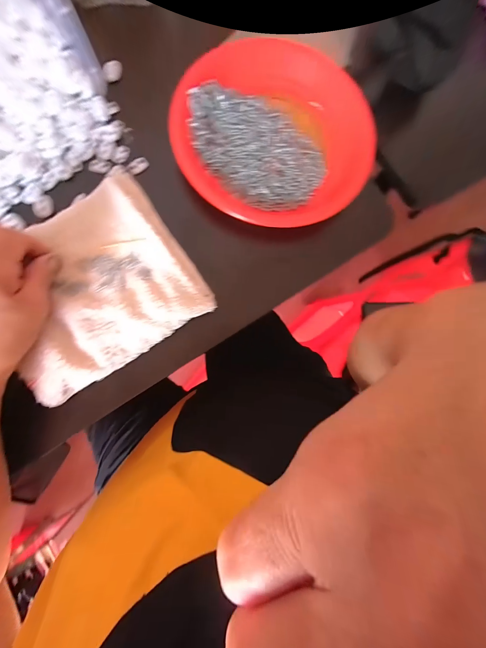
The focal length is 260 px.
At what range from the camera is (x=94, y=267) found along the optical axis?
0.265m

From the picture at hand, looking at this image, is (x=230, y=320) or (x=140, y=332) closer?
(x=140, y=332)

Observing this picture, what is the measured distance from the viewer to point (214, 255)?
322 millimetres

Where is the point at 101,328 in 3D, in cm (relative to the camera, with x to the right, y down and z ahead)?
(-13.6, 0.5, 24.9)

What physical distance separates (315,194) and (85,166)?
0.267 m

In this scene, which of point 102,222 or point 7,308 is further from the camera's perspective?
point 102,222

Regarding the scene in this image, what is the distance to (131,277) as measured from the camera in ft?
0.875

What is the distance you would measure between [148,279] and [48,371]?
12.5 cm

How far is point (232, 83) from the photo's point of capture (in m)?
0.317

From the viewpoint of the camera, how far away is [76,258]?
0.267 m

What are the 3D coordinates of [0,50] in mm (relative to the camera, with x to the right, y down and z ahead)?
(-244, -276, 260)

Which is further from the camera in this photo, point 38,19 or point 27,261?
point 38,19

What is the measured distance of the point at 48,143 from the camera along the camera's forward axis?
0.285 m

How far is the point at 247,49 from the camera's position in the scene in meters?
0.308

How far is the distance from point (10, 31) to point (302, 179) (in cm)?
33.4

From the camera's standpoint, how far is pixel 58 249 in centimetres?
26.2

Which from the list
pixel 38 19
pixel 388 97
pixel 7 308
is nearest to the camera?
pixel 7 308

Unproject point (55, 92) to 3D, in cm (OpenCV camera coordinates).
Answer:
(-20.1, -24.9, 27.7)

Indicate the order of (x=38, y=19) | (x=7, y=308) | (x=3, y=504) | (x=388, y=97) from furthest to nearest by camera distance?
(x=388, y=97)
(x=38, y=19)
(x=3, y=504)
(x=7, y=308)

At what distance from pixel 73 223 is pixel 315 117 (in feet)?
1.042

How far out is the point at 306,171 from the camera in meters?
0.312

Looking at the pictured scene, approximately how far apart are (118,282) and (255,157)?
213 mm

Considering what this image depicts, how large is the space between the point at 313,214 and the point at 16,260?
29.0 centimetres
